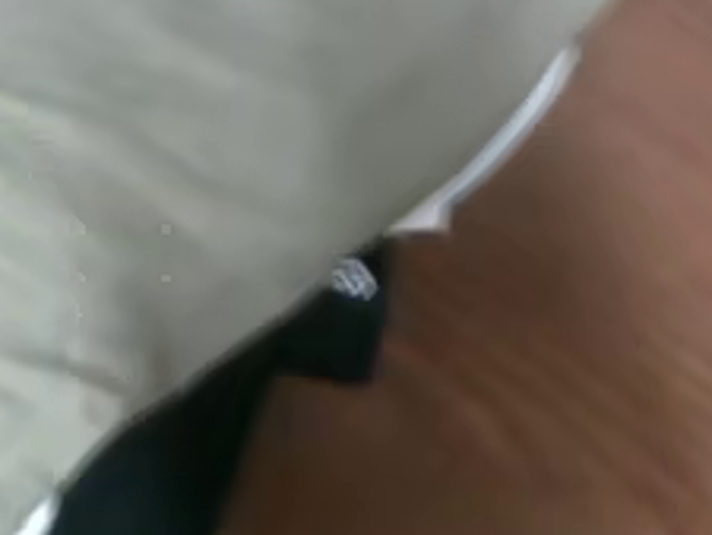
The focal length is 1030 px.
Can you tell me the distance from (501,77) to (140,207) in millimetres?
142

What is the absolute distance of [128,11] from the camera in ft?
0.993

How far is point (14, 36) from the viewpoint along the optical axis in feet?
0.943

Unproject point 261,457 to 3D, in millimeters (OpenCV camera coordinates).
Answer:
(-28, 57, 310)

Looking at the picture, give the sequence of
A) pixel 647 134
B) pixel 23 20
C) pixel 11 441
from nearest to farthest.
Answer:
pixel 11 441 → pixel 23 20 → pixel 647 134

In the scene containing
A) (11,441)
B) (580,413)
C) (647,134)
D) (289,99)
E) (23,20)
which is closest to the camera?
(11,441)

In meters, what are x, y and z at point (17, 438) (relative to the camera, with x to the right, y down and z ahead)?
(-0.084, 0.043, 0.264)

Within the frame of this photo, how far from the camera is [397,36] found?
13.36 inches

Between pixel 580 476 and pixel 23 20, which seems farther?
pixel 580 476

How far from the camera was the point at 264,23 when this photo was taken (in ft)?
1.051

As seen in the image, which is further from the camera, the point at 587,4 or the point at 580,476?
the point at 587,4

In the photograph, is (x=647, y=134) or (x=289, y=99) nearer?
(x=289, y=99)

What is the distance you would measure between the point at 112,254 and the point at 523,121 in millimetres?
167

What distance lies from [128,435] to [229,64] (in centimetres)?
11.1

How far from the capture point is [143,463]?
0.965 feet

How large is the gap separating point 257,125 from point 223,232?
35mm

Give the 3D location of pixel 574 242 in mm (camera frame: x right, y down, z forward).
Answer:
(78, -9, 363)

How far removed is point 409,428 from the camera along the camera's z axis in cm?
32.3

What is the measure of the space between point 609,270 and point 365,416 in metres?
0.106

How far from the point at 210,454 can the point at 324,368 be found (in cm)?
4.4

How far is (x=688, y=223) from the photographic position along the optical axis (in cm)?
37.7

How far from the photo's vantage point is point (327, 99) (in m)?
0.319

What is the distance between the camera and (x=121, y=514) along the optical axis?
0.287 meters
